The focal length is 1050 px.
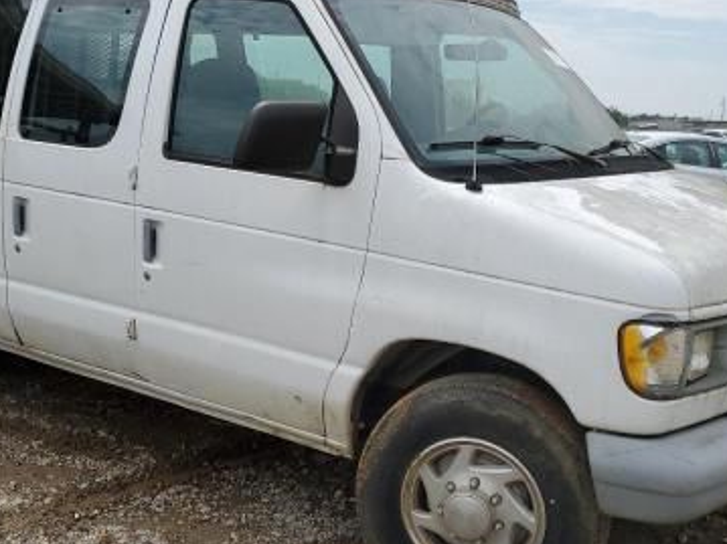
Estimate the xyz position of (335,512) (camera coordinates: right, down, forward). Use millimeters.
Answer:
(-119, 1003, 4353)

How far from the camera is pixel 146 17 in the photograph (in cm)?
418

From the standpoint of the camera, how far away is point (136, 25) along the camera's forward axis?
13.9 feet

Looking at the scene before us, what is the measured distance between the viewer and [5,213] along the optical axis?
4.67 metres

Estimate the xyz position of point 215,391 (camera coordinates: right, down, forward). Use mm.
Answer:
(-571, 461, 4036)

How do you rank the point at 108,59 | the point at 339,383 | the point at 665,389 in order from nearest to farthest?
the point at 665,389 < the point at 339,383 < the point at 108,59

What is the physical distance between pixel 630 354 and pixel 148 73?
86.0 inches

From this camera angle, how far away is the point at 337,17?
370cm

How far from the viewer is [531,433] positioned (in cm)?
323

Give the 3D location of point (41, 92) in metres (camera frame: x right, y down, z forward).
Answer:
(-1.40, -0.78, 4.57)

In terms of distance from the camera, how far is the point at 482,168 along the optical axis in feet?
11.5

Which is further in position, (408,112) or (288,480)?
(288,480)

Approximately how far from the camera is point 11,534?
399 centimetres

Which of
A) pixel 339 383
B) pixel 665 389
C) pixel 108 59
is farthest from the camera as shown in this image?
pixel 108 59

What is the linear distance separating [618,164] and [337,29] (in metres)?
1.21

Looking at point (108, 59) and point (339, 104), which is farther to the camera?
point (108, 59)

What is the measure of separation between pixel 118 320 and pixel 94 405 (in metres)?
1.48

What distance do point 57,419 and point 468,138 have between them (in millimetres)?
2857

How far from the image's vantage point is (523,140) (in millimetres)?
3813

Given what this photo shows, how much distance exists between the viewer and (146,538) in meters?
4.01

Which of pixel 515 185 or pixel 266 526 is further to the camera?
pixel 266 526

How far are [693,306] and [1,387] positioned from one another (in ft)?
13.6

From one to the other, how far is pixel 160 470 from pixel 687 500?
251 cm
